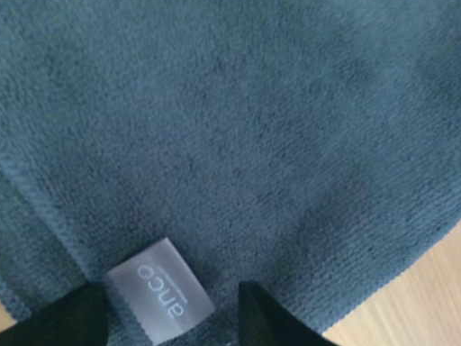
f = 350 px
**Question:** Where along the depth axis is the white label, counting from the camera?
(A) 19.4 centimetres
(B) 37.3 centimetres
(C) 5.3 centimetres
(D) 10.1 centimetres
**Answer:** D

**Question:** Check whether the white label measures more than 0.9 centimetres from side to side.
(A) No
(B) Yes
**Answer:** B

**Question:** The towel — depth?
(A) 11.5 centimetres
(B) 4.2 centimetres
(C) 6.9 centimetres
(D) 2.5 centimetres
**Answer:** A

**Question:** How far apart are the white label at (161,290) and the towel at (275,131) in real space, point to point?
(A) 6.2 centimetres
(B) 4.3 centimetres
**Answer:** A

